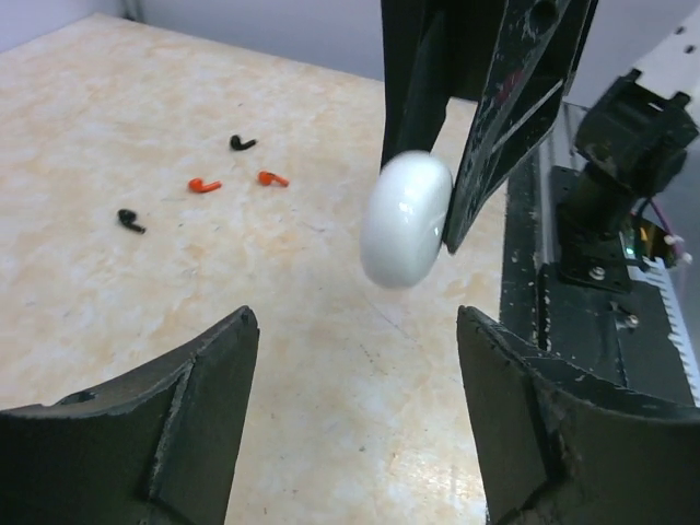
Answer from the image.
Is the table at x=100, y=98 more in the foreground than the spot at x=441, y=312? No.
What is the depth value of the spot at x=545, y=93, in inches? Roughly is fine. 6 inches.
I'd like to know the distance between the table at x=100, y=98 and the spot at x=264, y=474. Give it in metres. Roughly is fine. 0.51 metres.
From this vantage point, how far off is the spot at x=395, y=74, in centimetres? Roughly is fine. 15 centimetres.
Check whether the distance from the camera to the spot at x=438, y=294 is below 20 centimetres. No.
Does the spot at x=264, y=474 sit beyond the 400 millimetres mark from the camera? No.
